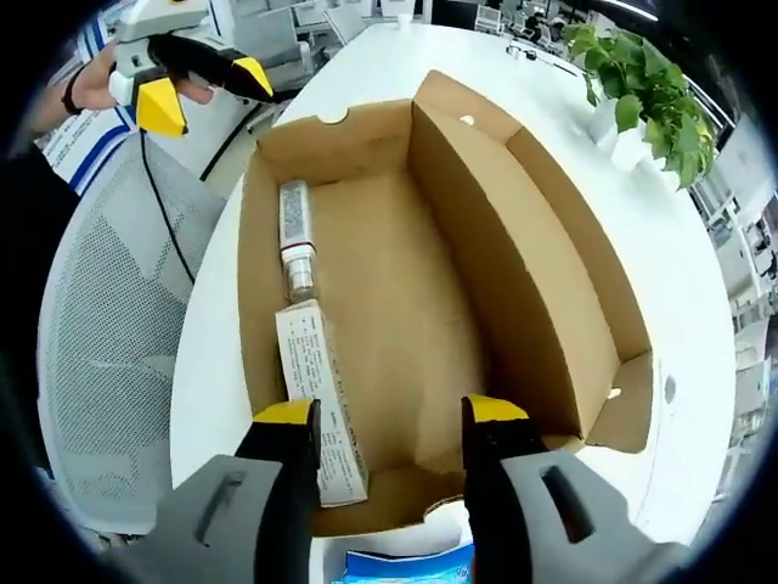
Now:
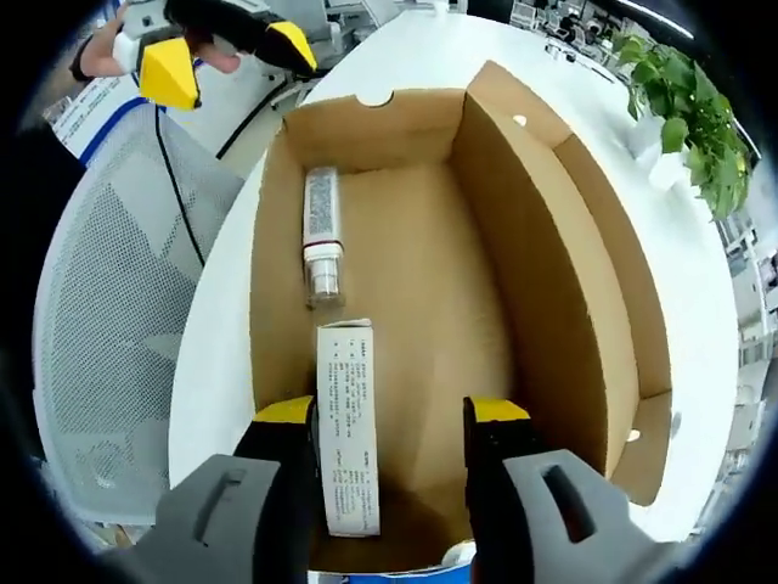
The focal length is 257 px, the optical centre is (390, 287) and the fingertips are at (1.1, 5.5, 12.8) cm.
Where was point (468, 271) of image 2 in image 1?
[431, 263]
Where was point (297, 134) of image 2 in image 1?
[269, 153]
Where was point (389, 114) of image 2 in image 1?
[347, 129]
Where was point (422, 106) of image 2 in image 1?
[375, 118]
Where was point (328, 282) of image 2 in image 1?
[304, 278]
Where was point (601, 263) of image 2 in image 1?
[561, 244]
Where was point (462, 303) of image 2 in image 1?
[427, 291]
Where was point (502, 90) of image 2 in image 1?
[448, 95]
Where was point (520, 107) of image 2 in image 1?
[467, 108]
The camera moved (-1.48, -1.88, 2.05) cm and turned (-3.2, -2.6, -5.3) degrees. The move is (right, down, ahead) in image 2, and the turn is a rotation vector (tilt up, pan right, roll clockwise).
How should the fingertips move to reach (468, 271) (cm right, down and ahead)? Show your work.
Same point in image 1: (431, 263)
Lens distortion: too large to triangulate
Estimated depth: about 19.6 cm
Right of the camera: about 6.2 cm
Down from the camera: about -1.2 cm
Offset = (right, down, depth) - fingertips = (6.2, -1.2, 19.6) - (1.1, 5.5, 12.8) = (5.1, -6.7, 6.8) cm
Between the fingers? no
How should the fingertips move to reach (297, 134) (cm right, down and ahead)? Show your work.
Same point in image 1: (269, 153)
Lens distortion: too large to triangulate
Estimated depth: about 17.1 cm
Right of the camera: about -7.5 cm
Down from the camera: about -12.4 cm
Offset = (right, down, depth) - fingertips = (-7.5, -12.4, 17.1) - (1.1, 5.5, 12.8) = (-8.6, -17.9, 4.3) cm
Between the fingers? no
